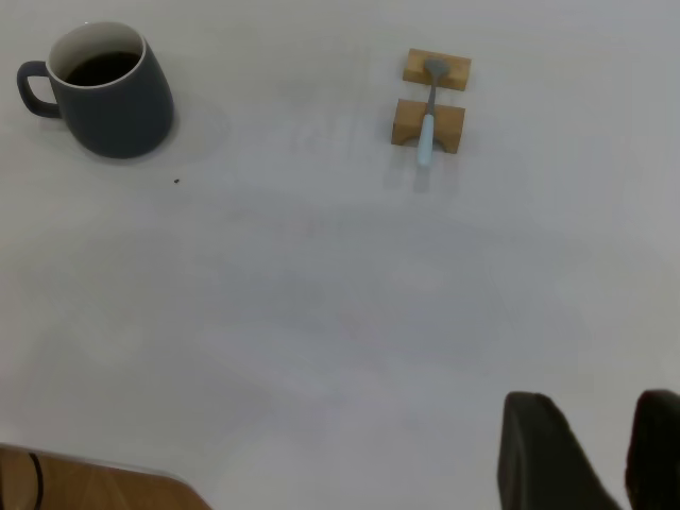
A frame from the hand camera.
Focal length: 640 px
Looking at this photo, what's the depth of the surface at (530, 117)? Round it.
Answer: The surface at (530, 117) sits about 0.61 meters away.
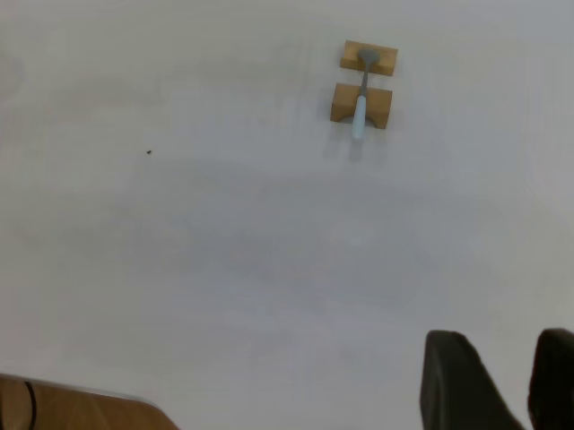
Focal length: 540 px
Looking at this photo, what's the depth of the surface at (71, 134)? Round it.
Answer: The surface at (71, 134) sits about 0.58 meters away.
